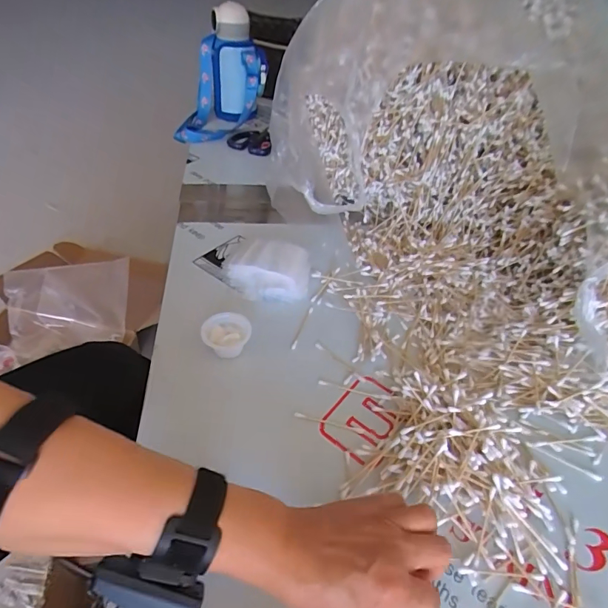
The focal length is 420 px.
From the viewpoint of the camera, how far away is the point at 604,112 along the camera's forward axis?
56.5 centimetres

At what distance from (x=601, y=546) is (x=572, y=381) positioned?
160 millimetres

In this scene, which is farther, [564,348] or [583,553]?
[564,348]

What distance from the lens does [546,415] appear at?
1.459ft

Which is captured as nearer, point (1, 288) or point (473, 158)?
point (473, 158)

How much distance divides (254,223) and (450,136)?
0.314 metres

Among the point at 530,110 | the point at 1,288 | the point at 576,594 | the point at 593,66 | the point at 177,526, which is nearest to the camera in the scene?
the point at 177,526

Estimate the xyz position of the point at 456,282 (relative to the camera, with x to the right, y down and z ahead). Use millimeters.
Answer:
(204, -29, 559)

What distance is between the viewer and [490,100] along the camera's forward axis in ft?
1.898

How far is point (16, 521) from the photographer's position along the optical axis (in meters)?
0.222

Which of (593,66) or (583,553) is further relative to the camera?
(593,66)

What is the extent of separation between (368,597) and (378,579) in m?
0.012

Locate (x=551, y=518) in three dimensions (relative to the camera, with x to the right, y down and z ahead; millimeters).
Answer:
(221, 191, 373)

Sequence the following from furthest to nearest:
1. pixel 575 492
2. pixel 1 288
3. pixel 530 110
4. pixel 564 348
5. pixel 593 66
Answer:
pixel 1 288 > pixel 530 110 > pixel 593 66 > pixel 564 348 > pixel 575 492

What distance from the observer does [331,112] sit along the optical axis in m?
0.646

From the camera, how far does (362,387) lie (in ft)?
1.503

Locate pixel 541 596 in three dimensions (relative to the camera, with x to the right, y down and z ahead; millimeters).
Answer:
(188, 231, 330)

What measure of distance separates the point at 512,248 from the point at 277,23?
2.306ft

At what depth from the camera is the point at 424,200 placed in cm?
64.7

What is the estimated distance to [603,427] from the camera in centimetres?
44.3

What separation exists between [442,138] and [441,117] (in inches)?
1.22

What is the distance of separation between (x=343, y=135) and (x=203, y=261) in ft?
0.930

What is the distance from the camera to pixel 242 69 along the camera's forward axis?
87.1cm
